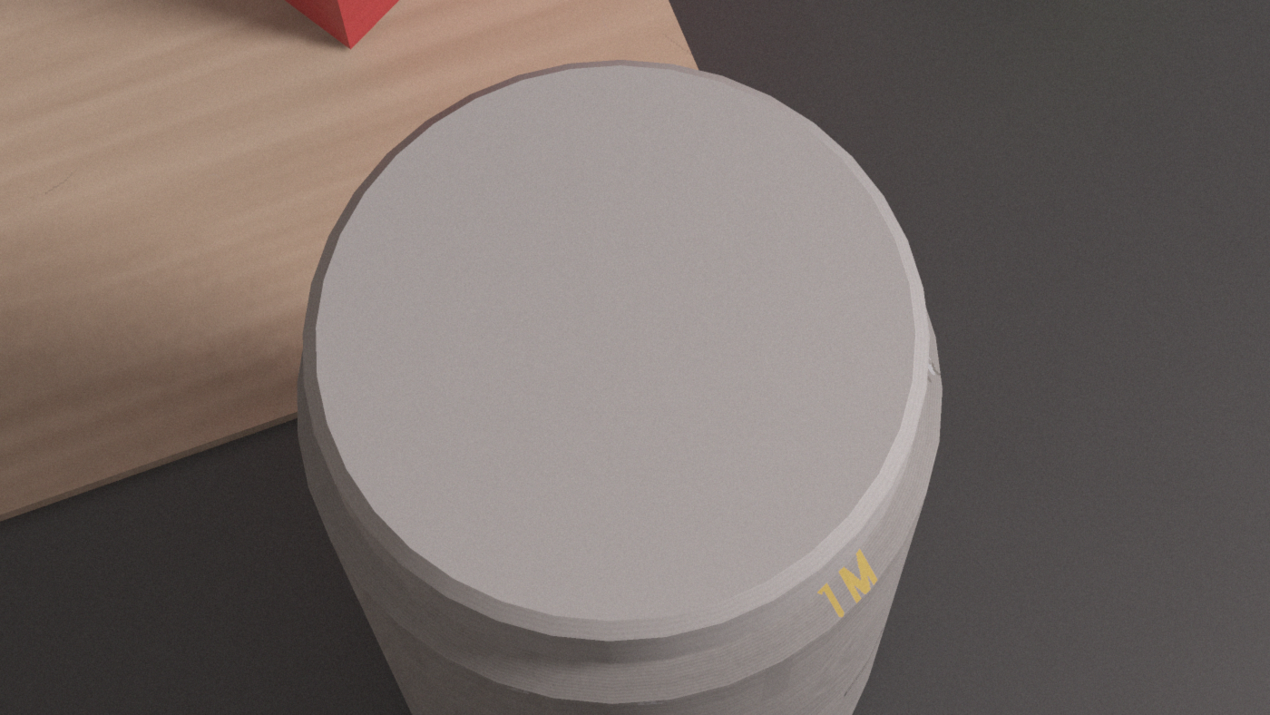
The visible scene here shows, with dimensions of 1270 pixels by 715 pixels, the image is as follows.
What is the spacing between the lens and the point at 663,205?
30.2 centimetres

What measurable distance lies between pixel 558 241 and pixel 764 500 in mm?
44

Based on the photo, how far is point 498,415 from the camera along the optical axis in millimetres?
291

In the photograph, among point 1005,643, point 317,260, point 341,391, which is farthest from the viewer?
point 317,260

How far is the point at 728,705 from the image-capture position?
1.015 ft

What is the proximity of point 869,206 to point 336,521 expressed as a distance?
0.268 feet

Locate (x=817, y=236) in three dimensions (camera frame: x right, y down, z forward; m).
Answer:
(0.024, -0.016, 0.300)

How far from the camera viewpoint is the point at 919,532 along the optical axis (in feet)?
1.37

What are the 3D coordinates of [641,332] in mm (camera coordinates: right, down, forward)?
(1, -3, 295)

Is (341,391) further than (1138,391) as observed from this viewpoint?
No

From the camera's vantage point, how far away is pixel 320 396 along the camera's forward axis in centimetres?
29.3

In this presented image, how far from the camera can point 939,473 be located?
421 millimetres

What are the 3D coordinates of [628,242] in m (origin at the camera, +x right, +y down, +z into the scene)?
(-0.001, -0.015, 0.300)

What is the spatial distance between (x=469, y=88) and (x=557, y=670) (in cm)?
18.0

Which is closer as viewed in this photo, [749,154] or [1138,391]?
[749,154]

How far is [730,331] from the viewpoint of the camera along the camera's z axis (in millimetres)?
295

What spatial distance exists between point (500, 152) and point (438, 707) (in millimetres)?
88

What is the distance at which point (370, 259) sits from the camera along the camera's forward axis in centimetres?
30.0

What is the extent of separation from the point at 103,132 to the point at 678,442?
0.20 metres

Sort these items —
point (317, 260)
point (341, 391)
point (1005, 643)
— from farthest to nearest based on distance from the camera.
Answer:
point (317, 260) > point (1005, 643) > point (341, 391)

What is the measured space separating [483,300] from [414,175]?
2.0 cm

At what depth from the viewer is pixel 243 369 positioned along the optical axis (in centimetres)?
42.8

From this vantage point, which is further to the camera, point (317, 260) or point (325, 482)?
point (317, 260)
